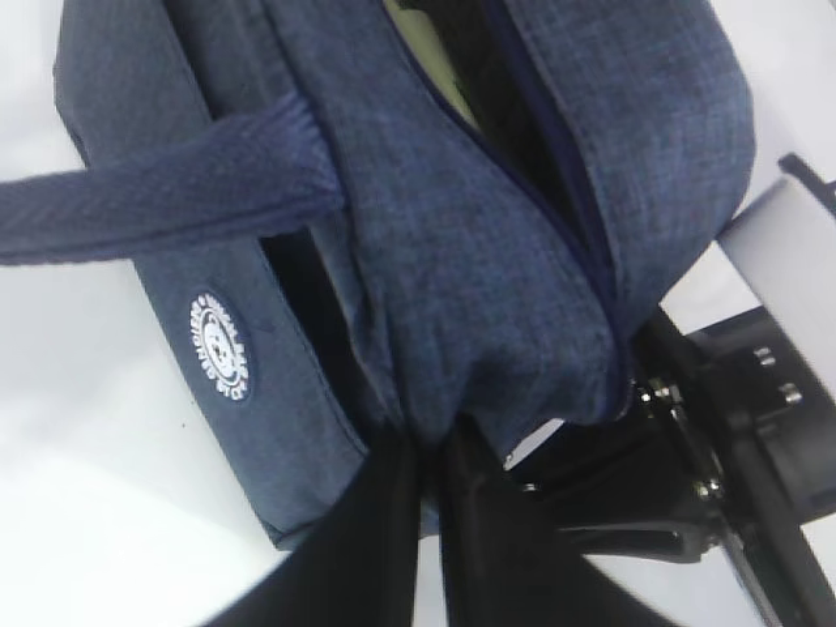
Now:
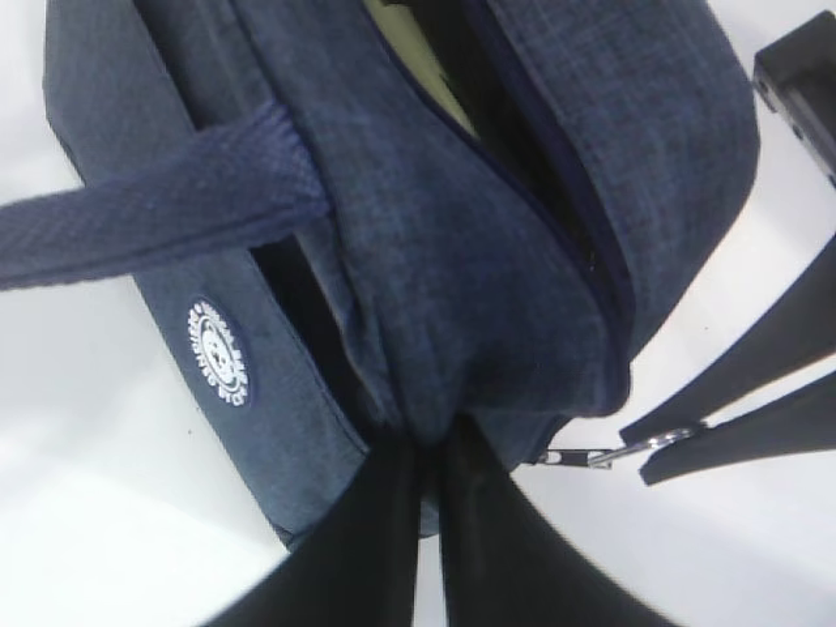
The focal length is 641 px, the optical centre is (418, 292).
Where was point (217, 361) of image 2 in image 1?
[218, 354]
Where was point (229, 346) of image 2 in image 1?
[231, 340]
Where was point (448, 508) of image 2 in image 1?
on the gripper
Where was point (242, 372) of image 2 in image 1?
[243, 367]
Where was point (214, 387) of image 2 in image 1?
[213, 380]
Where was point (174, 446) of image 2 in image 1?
[166, 437]
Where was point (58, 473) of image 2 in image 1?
[46, 460]
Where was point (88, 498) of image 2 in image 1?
[76, 486]
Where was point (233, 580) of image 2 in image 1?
[220, 577]
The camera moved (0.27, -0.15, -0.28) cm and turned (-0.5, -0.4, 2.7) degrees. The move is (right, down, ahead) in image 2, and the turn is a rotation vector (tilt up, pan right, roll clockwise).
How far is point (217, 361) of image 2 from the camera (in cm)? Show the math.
Match in image 1: (218, 354)
Lens distortion: small
Corrected for the turn = (218, 354) rotated by (0.5, 0.4, -2.7) degrees = (226, 357)
Shift in x = 226 - 217 = 9 px, too small to triangulate
Estimated depth: about 14.9 cm
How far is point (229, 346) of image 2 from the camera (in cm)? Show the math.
Match in image 1: (231, 340)
Lens distortion: small
Corrected for the turn = (231, 340) rotated by (0.5, 0.4, -2.7) degrees = (238, 343)
Shift in x = 238 - 229 = 9 px, too small to triangulate
Estimated depth: about 14.1 cm
